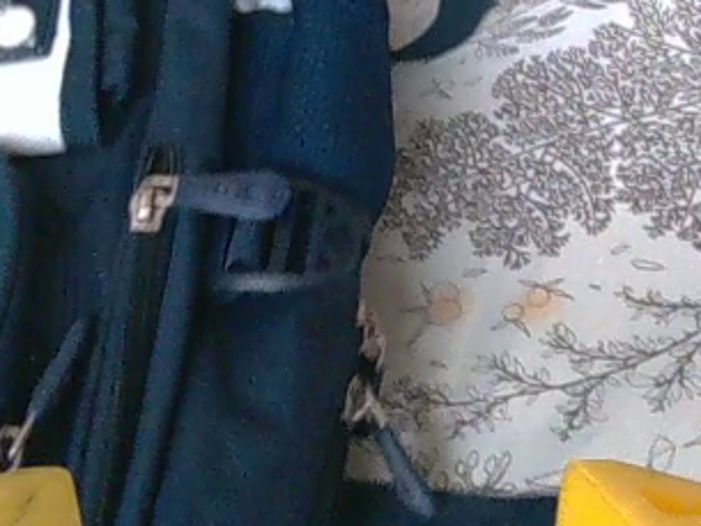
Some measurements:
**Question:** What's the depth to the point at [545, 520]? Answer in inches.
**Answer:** 9.8 in

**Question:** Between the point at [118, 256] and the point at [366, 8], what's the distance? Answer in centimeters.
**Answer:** 10.7 cm

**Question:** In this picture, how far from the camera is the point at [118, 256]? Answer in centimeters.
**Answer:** 23.2 cm

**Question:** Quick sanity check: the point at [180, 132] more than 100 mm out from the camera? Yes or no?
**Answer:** Yes

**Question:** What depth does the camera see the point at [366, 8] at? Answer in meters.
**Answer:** 0.270 m

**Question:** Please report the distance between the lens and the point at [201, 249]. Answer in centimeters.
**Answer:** 23.3 cm

